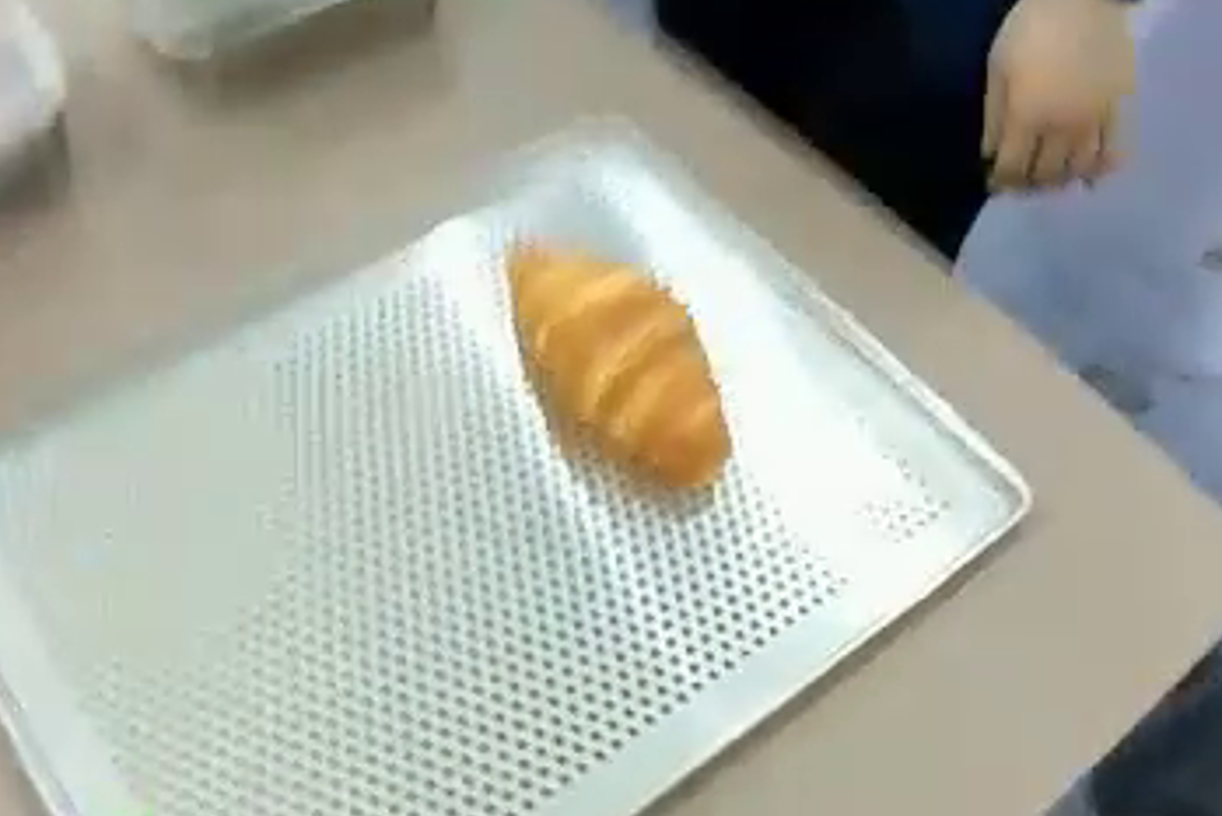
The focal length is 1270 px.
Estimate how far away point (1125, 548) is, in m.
0.543
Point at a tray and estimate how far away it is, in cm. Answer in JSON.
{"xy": [386, 625], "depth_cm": 49.6}
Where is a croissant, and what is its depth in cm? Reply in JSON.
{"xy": [618, 358], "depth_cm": 52.6}
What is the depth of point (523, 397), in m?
0.565
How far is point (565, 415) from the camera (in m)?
0.560
